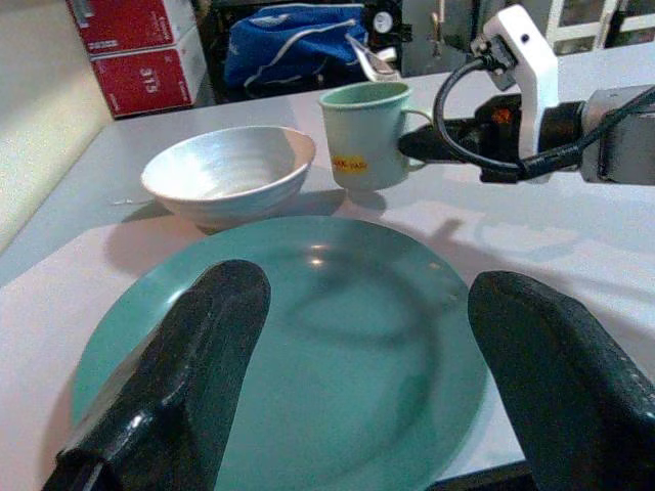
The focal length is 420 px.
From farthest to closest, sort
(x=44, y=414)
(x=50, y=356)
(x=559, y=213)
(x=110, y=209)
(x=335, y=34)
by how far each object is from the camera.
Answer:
(x=335, y=34) → (x=110, y=209) → (x=559, y=213) → (x=50, y=356) → (x=44, y=414)

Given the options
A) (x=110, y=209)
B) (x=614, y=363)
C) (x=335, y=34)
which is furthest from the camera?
(x=335, y=34)

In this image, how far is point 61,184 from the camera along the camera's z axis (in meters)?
0.51

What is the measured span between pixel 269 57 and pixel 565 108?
0.65m

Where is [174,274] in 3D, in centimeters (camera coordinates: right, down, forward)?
(-11.3, 2.0, 29.7)

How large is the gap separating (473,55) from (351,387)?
21.4cm

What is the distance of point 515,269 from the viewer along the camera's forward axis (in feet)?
1.02

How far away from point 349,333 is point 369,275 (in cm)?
5.3

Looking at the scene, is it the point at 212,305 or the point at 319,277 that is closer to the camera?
the point at 212,305

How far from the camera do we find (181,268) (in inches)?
11.91

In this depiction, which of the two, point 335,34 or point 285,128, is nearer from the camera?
point 285,128

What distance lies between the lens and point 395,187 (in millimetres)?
422

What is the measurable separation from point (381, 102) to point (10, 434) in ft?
1.05

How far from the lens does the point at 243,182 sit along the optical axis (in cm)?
43.0

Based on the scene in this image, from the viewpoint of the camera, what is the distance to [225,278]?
0.09m

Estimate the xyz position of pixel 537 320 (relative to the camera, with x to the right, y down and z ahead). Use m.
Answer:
(0.037, 0.013, 0.074)

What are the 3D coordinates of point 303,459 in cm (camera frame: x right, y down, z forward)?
(-1.4, 10.5, 20.3)

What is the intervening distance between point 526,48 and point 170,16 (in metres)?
0.66

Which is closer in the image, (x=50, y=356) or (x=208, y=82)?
(x=50, y=356)

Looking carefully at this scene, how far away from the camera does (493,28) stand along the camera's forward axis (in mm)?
251

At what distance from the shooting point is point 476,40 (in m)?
0.26

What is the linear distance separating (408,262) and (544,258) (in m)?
0.11

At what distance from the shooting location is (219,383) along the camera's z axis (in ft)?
0.24
